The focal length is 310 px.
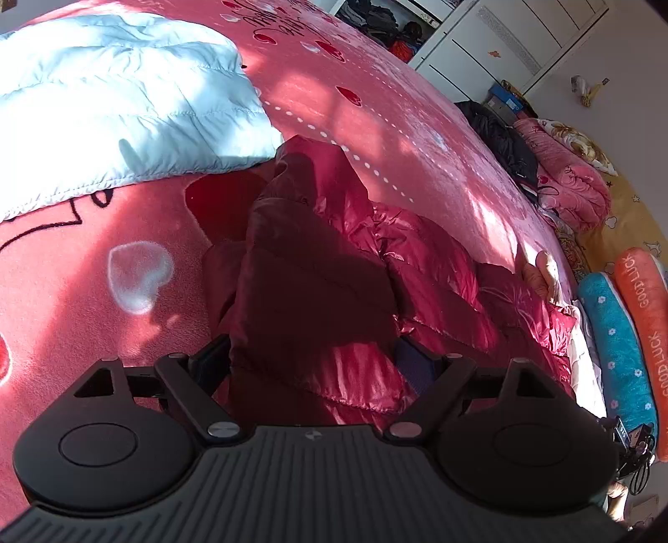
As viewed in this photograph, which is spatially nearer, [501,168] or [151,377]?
[151,377]

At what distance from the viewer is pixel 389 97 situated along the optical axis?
1.890ft

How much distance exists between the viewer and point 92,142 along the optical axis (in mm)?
126

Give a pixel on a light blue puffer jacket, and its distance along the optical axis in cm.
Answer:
(125, 96), 14.2 cm

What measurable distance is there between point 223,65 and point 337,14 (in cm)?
218.3

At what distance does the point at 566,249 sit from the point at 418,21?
1946 millimetres

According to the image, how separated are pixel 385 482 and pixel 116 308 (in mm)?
146

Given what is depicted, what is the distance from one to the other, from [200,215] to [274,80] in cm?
26.2

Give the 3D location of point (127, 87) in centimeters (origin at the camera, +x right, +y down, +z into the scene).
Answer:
(-12.0, -11.1, 14.4)

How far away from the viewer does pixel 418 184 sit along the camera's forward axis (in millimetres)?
404

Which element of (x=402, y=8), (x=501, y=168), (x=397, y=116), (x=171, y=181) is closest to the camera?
(x=171, y=181)

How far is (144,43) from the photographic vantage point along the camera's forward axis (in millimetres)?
168

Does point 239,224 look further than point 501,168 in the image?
No

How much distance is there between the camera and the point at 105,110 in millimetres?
131

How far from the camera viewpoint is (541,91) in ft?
5.23

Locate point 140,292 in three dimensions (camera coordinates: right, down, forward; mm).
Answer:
(-94, 15, 145)

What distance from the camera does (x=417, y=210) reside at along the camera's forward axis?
359mm

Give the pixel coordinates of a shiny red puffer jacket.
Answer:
(355, 267)

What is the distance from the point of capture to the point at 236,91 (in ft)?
0.66

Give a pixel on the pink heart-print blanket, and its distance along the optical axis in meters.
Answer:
[138, 267], 0.151 meters
